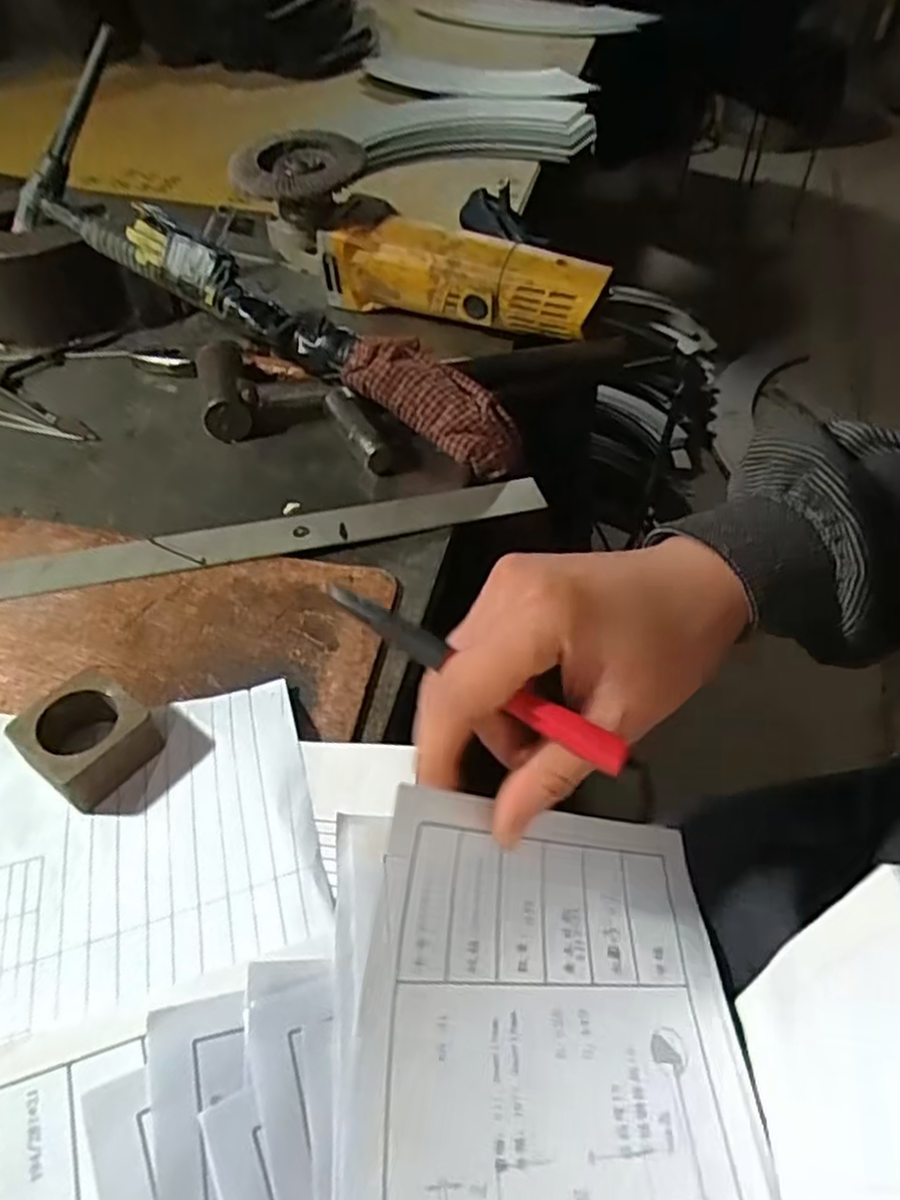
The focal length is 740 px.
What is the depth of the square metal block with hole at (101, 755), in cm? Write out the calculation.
Edges: (40, 776), (131, 696)
True size ≈ 4.8 cm
Size in the image = √((131 − 40)² + (776 − 696)²) = 121 px
Depth = focal length × true size ÷ size in the image = 740 × 4.8 ÷ 121 = 29.4 cm
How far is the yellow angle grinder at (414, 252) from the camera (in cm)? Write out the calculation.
Edges: (230, 160), (582, 337)
True size ≈ 28.6 cm
Size in the image = √((582 − 230)² + (337 − 160)²) = 394 px
Depth = focal length × true size ÷ size in the image = 740 × 28.6 ÷ 394 = 53.7 cm
